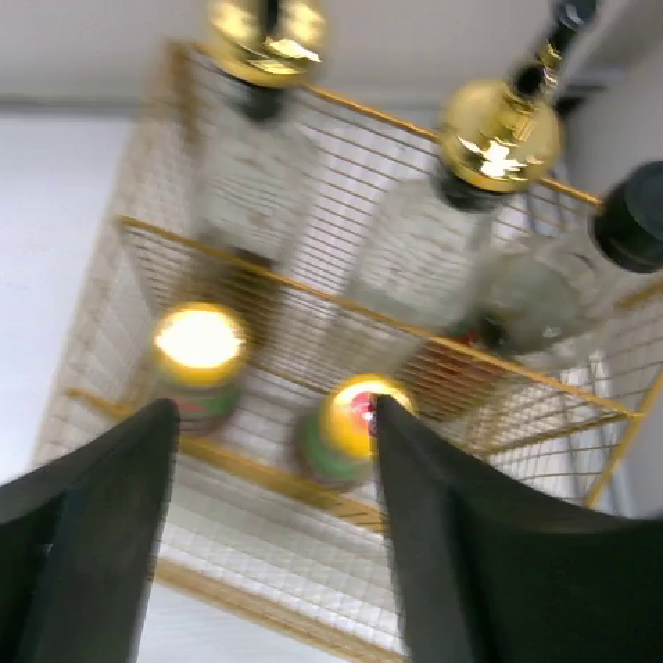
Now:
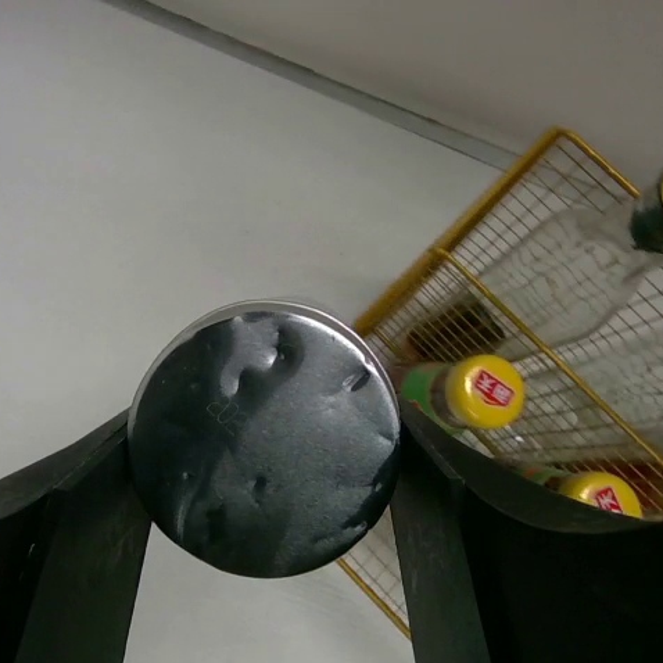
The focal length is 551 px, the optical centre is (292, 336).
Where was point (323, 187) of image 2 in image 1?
[83, 207]
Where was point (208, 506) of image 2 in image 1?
moved
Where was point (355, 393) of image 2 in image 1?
moved
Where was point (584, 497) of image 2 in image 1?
[349, 412]
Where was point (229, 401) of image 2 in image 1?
moved
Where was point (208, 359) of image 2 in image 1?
moved
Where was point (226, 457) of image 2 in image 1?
moved
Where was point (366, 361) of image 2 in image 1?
moved
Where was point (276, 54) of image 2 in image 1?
out of view
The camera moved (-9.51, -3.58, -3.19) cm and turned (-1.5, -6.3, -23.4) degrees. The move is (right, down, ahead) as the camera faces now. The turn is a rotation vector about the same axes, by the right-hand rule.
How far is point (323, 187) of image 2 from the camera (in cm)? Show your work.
In image 1: (83, 207)
Lens distortion: small
Without the rotation = (83, 207) rotated by (1.5, 6.3, 23.4) degrees = (216, 137)
Disparity in x = 216 − 323 = -107 px
Pixels from centre = 216 − 292 = -76 px
Depth = (focal length × move right − pixels from centre × move ahead) / disparity = (551 × (-9.51) − (-76) × (-3.19)) / (-107) = (-5240.01 − 242.44) / (-107) = -5482.45 / (-107) = 51.2 cm
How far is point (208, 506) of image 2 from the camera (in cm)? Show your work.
In image 1: it moved, so can't triangulate
Depth ≈ 11.5 cm
